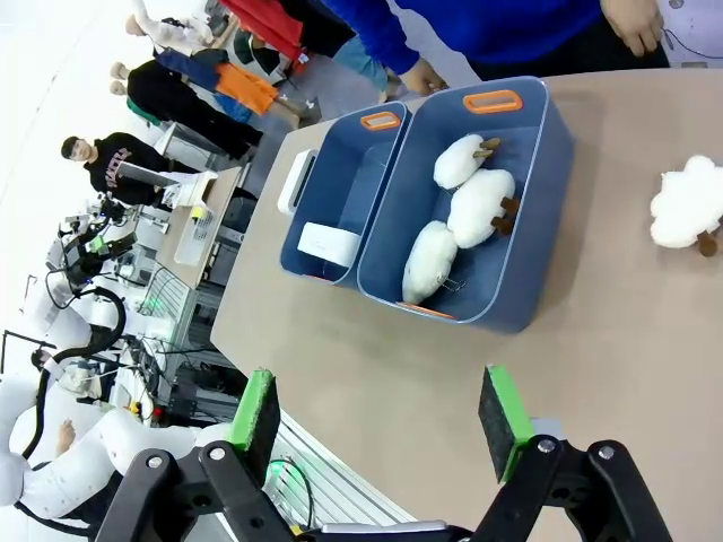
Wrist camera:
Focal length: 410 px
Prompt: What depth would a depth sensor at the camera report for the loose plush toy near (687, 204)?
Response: About 284 millimeters

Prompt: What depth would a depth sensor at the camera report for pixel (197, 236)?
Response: About 1910 millimeters

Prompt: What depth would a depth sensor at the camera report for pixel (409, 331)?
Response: About 535 millimeters

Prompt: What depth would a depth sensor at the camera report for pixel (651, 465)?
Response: About 270 millimeters

